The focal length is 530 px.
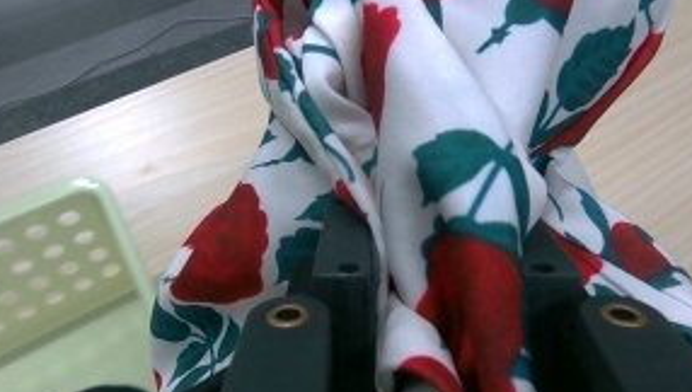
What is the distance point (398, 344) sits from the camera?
0.251ft

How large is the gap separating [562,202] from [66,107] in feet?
5.259

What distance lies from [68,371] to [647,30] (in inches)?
11.86

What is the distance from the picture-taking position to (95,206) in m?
0.259

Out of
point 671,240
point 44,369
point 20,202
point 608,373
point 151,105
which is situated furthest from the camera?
point 151,105

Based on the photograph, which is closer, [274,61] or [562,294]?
[562,294]

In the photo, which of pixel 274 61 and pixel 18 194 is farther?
pixel 18 194

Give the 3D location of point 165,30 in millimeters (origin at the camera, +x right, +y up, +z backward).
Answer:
(-557, 516, -1665)

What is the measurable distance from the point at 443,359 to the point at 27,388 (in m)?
0.281

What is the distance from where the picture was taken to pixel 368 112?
0.092 m

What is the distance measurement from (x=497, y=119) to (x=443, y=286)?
27 mm

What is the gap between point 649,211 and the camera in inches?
12.56

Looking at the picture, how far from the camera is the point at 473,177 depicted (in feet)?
0.251

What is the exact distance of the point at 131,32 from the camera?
1.668 metres

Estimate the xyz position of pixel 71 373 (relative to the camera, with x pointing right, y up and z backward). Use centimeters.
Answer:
(-14.2, -9.3, -28.2)

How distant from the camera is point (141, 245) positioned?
1.083 ft

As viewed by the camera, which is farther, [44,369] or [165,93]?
[165,93]

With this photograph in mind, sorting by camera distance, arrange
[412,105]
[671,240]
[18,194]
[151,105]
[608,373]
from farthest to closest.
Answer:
1. [151,105]
2. [18,194]
3. [671,240]
4. [412,105]
5. [608,373]

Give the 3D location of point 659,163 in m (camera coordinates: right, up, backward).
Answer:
(0.213, 0.022, -0.343)

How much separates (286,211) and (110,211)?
0.172m

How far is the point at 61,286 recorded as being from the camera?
0.284 m

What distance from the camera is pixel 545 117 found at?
9.7 cm

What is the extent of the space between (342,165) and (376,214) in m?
0.010
